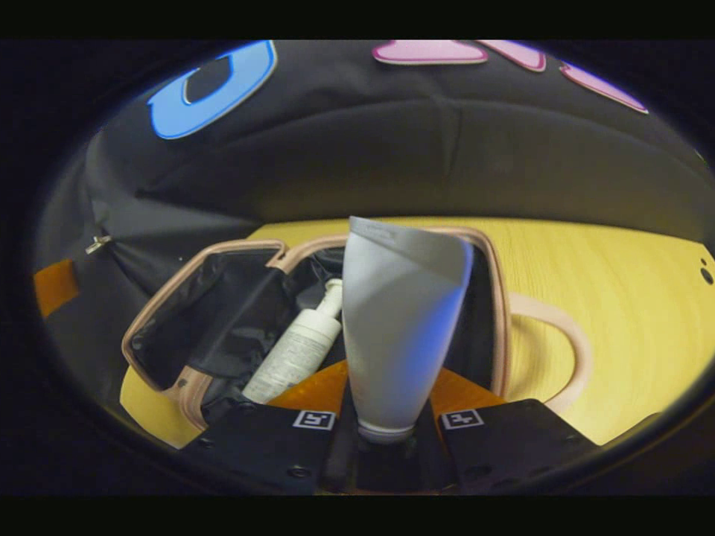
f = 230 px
Straight-line distance, the pale grey squeeze tube at <401, 327> to the white pump bottle at <296, 351>: 14.3 cm.
Of the surface at <256, 200> and the white pump bottle at <296, 351>, the shallower in depth is the white pump bottle at <296, 351>.
Measured from the camera, the surface at <553, 279> is 19.5 cm away.
The range from the camera to the pale grey squeeze tube at <401, 327> is 5.8 cm.
From the surface at <378, 163> to the surface at <442, 196> it is 11.2 cm.
The direct distance between the surface at <553, 279> and the surface at <487, 258> works out to 12.2 cm.
Of the surface at <458, 180> and the surface at <487, 258>, the more distant from the viewpoint is the surface at <458, 180>.
From where the picture was taken, the surface at <378, 163> is about 29.0 cm away.
